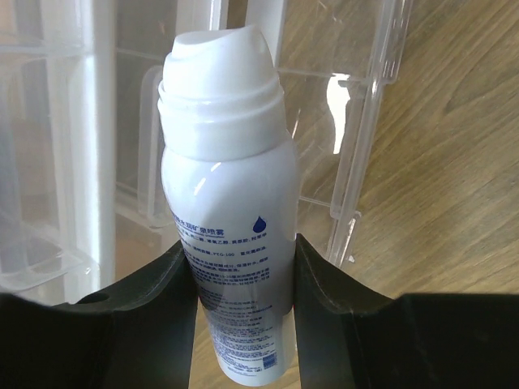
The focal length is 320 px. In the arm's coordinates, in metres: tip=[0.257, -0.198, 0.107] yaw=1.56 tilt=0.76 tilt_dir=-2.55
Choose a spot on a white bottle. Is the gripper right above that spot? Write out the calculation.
White bottle: pixel (231, 172)
Going straight down, the gripper lands at: (314, 194)
Gap right in the image: about 0.028 m (measured parallel to the ground, though from here the point appears left of the landing spot)
Gap up in the image: about 0.042 m
Image right, in the arm's axes = (cos(yaw), sin(yaw)) = (cos(1.56), sin(1.56)) = (0.011, 1.000)
Image up, in the arm's axes = (-sin(yaw), cos(yaw)) = (-1.000, 0.011)
Move = gap right * image right + gap up * image up = 0.028 * (0.011, 1.000) + 0.042 * (-1.000, 0.011) = (-0.042, 0.028) m
Target = tip + move = (0.257, -0.198) + (-0.042, 0.028) = (0.215, -0.170) m
Distance to move = sqrt((-0.042)^2 + 0.028^2) = 0.050 m
Lined up (within 0.02 m)? 0.050 >= 0.02, so no
